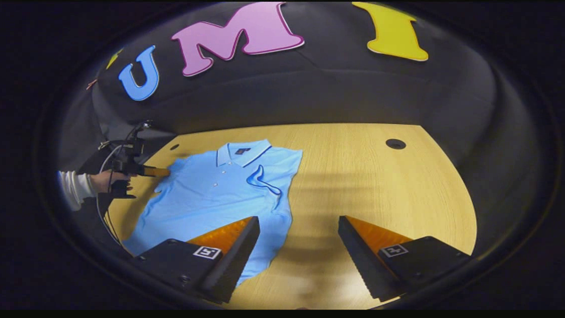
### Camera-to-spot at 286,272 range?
roughly 16.7 cm

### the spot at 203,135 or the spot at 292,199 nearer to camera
the spot at 292,199

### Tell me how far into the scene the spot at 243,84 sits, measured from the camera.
roughly 40.8 cm

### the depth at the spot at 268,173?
roughly 36.1 cm

